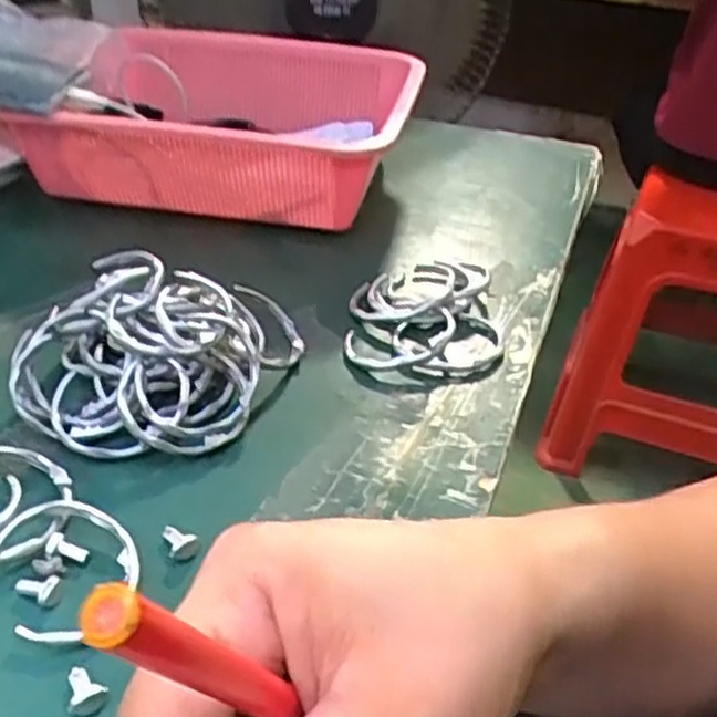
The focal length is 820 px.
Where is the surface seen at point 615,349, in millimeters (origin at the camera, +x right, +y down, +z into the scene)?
(425, -16, 1356)

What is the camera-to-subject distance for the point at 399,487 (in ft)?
1.289

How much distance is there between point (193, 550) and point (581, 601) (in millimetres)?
201

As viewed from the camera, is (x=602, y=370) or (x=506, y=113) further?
(x=506, y=113)

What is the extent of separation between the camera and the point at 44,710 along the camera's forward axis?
29.8cm

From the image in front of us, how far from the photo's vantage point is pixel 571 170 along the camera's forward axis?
27.37 inches

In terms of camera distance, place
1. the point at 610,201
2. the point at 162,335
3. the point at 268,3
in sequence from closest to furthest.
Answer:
the point at 162,335, the point at 268,3, the point at 610,201

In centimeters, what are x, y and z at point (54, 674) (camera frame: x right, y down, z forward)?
(-11.4, 11.8, 30.8)

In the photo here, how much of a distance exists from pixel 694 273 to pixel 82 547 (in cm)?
109.9

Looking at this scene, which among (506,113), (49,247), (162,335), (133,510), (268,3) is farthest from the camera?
(506,113)

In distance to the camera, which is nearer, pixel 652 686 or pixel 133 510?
pixel 652 686

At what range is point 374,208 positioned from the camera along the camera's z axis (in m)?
0.618

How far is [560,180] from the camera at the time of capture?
67.4cm

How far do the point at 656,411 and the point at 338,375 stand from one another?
1018 mm

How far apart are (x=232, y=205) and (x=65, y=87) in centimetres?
13.0

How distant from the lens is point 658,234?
1270 millimetres

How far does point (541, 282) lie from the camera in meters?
0.563

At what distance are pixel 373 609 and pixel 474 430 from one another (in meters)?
0.264

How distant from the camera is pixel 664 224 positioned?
4.110ft

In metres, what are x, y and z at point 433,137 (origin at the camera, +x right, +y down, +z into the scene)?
(0.066, -0.195, 0.723)

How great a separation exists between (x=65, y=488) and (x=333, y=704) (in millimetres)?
249

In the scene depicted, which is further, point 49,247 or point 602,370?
point 602,370

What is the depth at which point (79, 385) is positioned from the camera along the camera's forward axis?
44.1 cm
